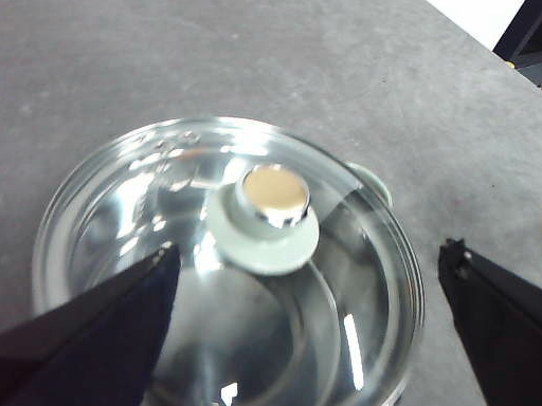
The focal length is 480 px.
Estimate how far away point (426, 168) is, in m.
0.668
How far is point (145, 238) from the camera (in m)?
0.371
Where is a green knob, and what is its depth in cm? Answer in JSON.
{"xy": [272, 207], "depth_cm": 26.3}
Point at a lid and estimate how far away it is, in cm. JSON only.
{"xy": [230, 256], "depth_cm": 26.7}
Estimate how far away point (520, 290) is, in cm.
9.9
